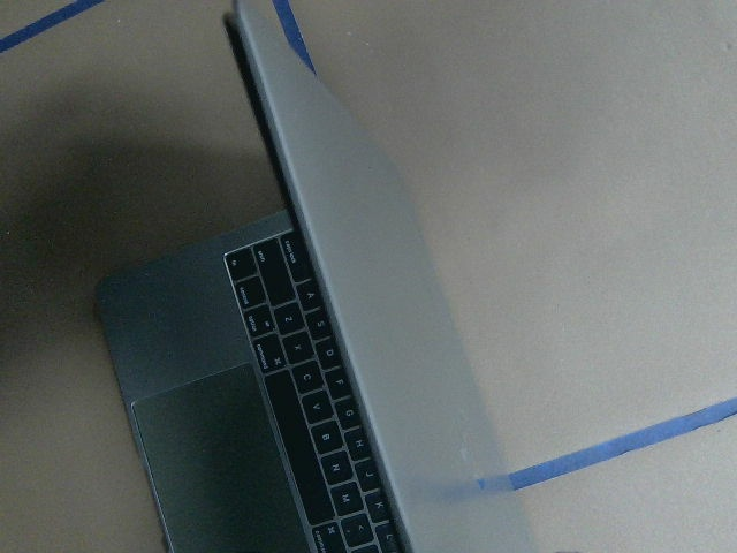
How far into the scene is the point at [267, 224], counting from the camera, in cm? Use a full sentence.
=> The estimated depth of the point at [267, 224] from the camera is 34.6 centimeters.
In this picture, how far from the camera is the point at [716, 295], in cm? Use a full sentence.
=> The point at [716, 295] sits 30.9 centimeters from the camera.
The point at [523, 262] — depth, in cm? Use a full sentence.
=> The range from the camera to the point at [523, 262] is 32.6 centimeters.
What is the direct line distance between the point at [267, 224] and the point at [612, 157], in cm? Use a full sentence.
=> A string stretched from the point at [267, 224] to the point at [612, 157] would measure 21.6 centimeters.
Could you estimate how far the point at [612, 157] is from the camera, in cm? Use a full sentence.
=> By my estimate, the point at [612, 157] is 32.2 centimeters from the camera.
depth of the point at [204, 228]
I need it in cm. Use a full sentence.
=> From the lens, the point at [204, 228] is about 35.6 centimeters away.
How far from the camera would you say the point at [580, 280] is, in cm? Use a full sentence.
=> In camera coordinates, the point at [580, 280] has a depth of 32.0 centimeters.
